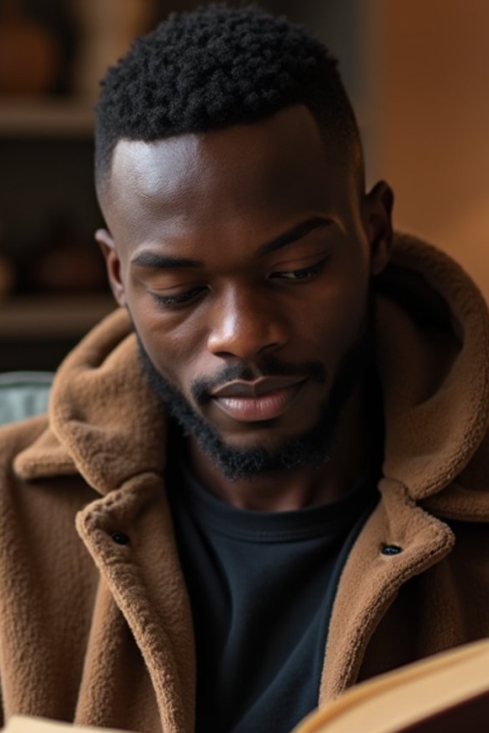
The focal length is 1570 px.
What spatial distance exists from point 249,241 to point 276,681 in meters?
0.34

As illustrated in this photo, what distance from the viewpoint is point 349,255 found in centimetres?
121

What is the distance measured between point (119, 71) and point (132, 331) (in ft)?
0.89

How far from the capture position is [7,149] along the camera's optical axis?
3148mm

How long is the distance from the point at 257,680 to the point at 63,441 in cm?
25

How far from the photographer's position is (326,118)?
121 cm

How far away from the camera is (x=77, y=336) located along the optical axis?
118 inches

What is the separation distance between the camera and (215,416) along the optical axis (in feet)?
3.98

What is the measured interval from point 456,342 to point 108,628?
40 centimetres

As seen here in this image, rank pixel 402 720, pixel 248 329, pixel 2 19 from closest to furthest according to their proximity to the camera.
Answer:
pixel 402 720, pixel 248 329, pixel 2 19

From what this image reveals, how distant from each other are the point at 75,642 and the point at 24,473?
0.49 feet

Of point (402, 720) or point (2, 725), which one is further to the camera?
point (2, 725)

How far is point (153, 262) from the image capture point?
1.18 metres

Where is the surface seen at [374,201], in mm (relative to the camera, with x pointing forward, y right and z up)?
(1312, 107, 136)

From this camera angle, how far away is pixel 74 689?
1241 millimetres

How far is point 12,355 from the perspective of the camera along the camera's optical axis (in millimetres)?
3168

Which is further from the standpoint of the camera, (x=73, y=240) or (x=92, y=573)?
(x=73, y=240)

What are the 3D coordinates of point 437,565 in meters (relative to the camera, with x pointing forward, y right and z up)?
(1.22, 0.15, -0.16)

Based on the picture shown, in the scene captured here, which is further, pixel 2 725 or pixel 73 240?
pixel 73 240

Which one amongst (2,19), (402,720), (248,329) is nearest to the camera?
(402,720)

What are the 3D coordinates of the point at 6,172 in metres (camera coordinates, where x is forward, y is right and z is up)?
(3.15, -0.47, 0.39)

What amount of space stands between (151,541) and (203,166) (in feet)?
1.01

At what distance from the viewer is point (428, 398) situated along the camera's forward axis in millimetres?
1314
